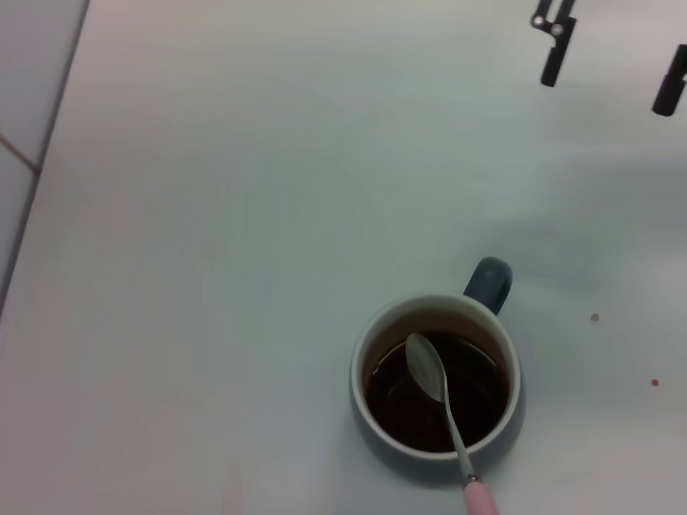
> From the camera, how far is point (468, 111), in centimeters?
45.8
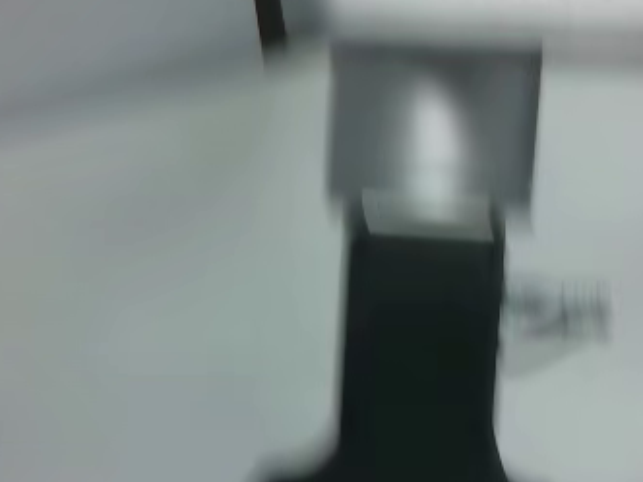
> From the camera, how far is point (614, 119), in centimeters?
57.9
